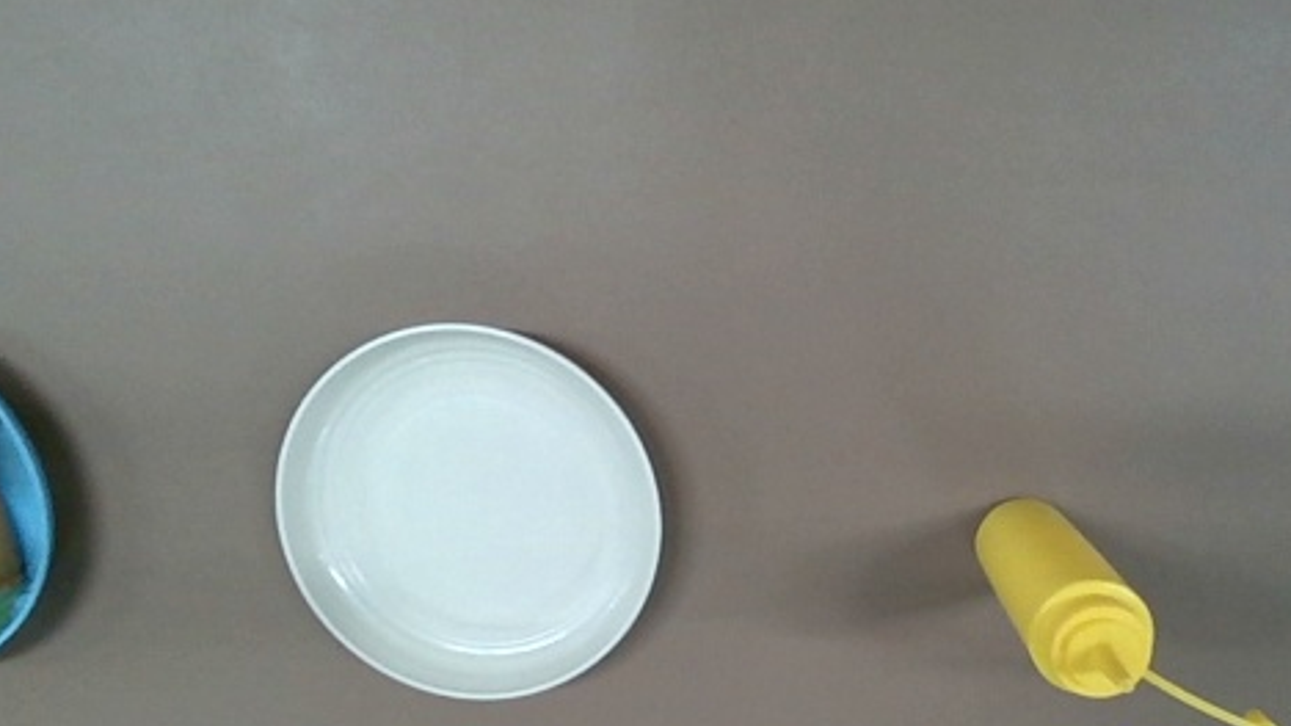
[request] Does hugging the left side of the frame give less or more clearance from the blue plate at pixel (15, 440) than hugging the right side?
[reply] less
[request] Between saying the bottle at pixel (1071, 597) is on the photo's right and saying it is on the photo's left, which is the mistake, the second or the first?
[reply] the second
